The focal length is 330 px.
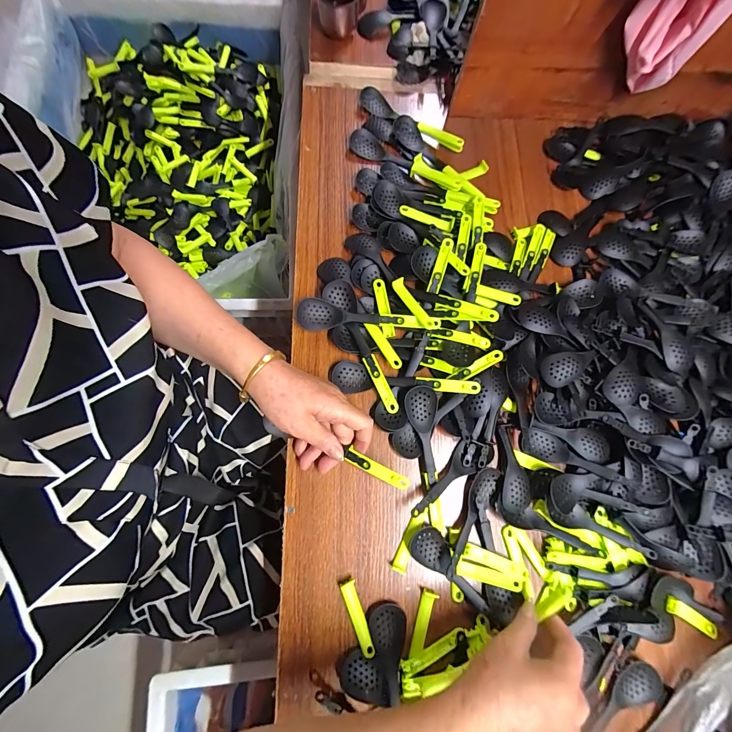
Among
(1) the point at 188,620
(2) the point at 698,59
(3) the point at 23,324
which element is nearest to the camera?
(3) the point at 23,324

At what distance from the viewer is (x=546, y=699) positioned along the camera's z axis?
0.893ft

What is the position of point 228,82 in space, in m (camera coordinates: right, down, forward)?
(-0.342, -0.703, 0.828)

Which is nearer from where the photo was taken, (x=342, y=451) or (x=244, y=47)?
(x=342, y=451)

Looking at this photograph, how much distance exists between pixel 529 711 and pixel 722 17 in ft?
2.463

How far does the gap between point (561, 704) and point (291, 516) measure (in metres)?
0.286

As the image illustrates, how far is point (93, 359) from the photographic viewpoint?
231 millimetres

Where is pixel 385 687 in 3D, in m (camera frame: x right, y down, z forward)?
(0.020, 0.331, 0.344)

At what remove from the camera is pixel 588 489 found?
39.6 cm

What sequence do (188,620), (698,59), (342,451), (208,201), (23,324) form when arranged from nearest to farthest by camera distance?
(23,324) < (342,451) < (188,620) < (698,59) < (208,201)

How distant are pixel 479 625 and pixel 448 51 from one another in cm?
80.1

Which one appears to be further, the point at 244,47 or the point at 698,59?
the point at 244,47

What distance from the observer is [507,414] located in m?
0.428

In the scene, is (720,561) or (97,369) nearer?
(97,369)

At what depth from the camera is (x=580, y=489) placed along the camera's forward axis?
0.387m

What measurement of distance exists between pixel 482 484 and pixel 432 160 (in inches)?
18.35

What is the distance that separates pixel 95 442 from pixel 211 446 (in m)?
0.222

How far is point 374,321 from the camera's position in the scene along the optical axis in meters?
0.416

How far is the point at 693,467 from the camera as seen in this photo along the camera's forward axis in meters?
0.392

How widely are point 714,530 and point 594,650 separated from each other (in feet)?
0.634

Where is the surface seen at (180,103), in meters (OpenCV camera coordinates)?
(-0.445, -0.632, 0.802)

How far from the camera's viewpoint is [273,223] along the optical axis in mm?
815

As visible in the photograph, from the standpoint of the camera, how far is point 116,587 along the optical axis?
0.243m
